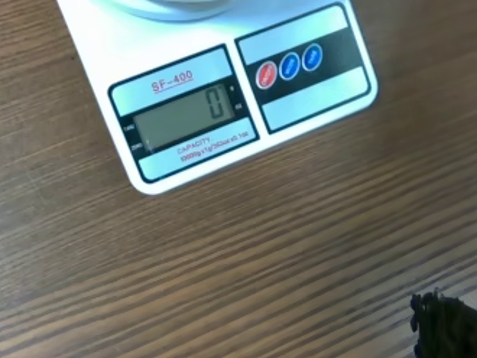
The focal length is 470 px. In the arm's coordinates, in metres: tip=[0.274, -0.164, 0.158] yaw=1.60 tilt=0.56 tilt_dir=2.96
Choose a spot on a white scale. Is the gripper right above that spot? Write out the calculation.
White scale: pixel (217, 84)
Spot straight below the gripper: (169, 239)
Gap right in the picture ≈ 0.023 m
Gap up in the picture ≈ 0.084 m
Picture right, in the arm's axes = (cos(yaw), sin(yaw)) = (cos(1.60), sin(1.60)) = (-0.029, 1.000)
Picture up, in the arm's axes = (-sin(yaw), cos(yaw)) = (-1.000, -0.029)
Move = gap right × picture right + gap up × picture up = 0.023 × (-0.029, 1.000) + 0.084 × (-1.000, -0.029) = (-0.085, 0.021) m
Target = tip + move = (0.274, -0.164) + (-0.085, 0.021) = (0.189, -0.143) m
Length of the move = √((-0.085)² + 0.021²) = 0.088 m
Lined up (within 0.02 m)? 0.088 ≥ 0.02, so no
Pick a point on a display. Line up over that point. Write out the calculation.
Display: pixel (191, 113)
Spot straight below the gripper: (169, 239)
Gap right in the picture ≈ 0.009 m
Gap up in the picture ≈ 0.069 m
Picture right, in the arm's axes = (cos(yaw), sin(yaw)) = (cos(1.60), sin(1.60)) = (-0.029, 1.000)
Picture up, in the arm's axes = (-sin(yaw), cos(yaw)) = (-1.000, -0.029)
Move = gap right × picture right + gap up × picture up = 0.009 × (-0.029, 1.000) + 0.069 × (-1.000, -0.029) = (-0.069, 0.007) m
Target = tip + move = (0.274, -0.164) + (-0.069, 0.007) = (0.205, -0.157) m
Length of the move = √((-0.069)² + 0.007²) = 0.069 m
Lined up before moving (within 0.02 m)? 0.069 ≥ 0.02, so no
